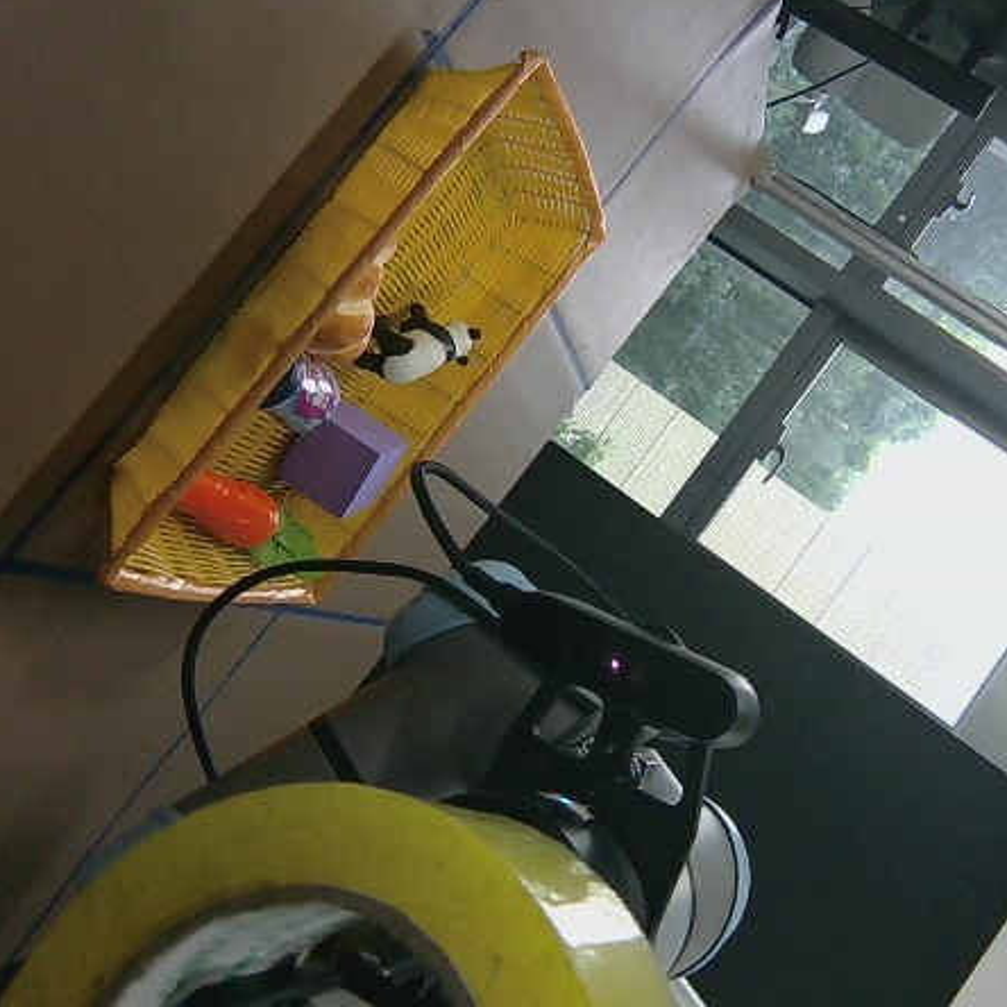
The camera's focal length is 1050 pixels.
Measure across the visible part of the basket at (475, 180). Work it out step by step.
True span ≈ 40.0 cm
Opposite edges: (165, 595), (561, 99)
Span in pixels = √((561 − 165)² + (595 − 99)²) = 635 px
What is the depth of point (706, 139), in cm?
121.9
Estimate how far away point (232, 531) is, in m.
0.720
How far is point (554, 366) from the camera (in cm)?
126.1
